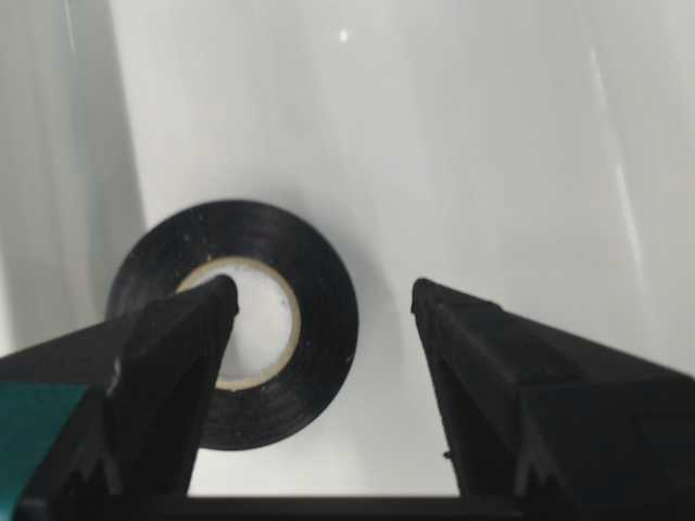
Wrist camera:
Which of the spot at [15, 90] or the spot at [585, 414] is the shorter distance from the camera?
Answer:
The spot at [585, 414]
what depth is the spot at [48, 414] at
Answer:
80 mm
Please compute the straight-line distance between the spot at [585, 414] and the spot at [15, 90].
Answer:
183 mm
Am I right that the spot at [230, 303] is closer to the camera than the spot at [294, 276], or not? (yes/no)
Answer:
Yes
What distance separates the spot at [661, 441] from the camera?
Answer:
79 mm
